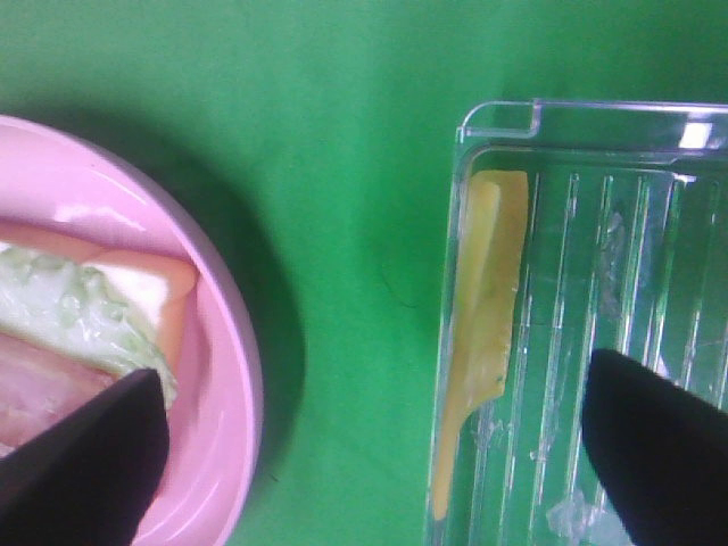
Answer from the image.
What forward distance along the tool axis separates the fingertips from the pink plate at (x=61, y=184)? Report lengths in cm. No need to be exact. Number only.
12
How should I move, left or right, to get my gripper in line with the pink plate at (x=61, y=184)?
left
